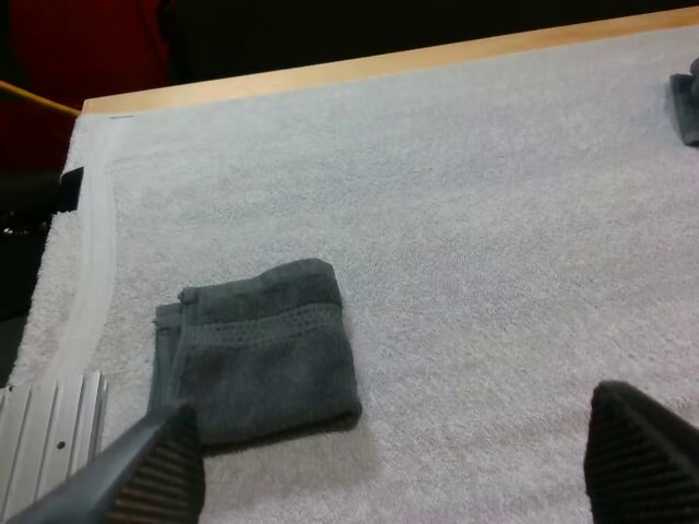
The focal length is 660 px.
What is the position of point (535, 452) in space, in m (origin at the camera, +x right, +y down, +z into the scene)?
(0.112, 0.116, 0.435)

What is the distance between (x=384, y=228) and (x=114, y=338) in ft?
0.81

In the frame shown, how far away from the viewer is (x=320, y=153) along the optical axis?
690 millimetres

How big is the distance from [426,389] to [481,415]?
43mm

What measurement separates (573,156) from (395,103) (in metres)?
0.21

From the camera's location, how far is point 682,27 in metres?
0.81

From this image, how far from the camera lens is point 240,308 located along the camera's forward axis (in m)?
0.52

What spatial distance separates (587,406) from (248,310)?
0.26 meters

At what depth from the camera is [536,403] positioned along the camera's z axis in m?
0.46

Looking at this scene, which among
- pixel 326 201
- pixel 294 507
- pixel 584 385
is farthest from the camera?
pixel 326 201

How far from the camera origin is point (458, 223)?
1.960ft

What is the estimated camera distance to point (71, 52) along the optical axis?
1272 mm

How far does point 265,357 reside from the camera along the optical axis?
48.2 cm

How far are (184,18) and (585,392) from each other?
1.12 m

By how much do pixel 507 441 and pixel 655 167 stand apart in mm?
334

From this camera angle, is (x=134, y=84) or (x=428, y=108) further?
(x=134, y=84)

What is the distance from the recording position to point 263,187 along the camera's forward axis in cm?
65.7

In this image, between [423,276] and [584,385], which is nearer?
[584,385]

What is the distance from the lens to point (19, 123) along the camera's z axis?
1179 millimetres

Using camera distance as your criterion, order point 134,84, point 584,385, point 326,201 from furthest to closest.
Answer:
point 134,84 > point 326,201 > point 584,385

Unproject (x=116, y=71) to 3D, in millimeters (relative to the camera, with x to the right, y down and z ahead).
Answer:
(-471, -387, 1280)

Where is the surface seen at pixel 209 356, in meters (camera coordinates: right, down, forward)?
(-0.112, 0.060, 0.484)

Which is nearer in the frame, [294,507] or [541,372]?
[294,507]
